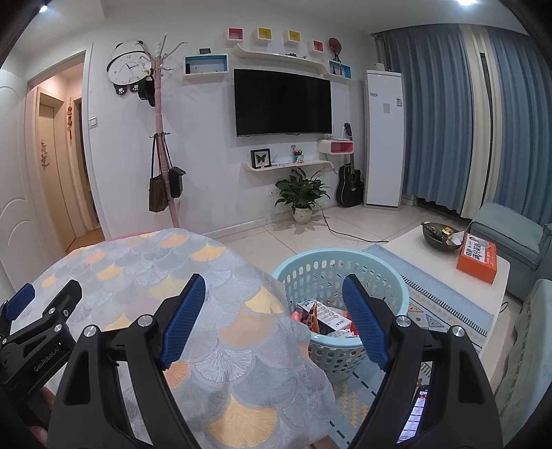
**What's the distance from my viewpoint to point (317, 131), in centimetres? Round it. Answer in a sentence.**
Point (317, 131) is at a depth of 200 centimetres.

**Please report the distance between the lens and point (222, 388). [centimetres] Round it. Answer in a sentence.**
From the lens, point (222, 388) is about 14 centimetres away.

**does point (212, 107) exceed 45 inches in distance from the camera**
Yes.

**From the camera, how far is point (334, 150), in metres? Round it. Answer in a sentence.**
Point (334, 150) has a depth from the camera of 2.09 metres.

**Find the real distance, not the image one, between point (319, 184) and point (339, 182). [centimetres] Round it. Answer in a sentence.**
From point (319, 184) to point (339, 182) it is 55 centimetres.

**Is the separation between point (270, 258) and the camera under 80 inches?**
Yes.

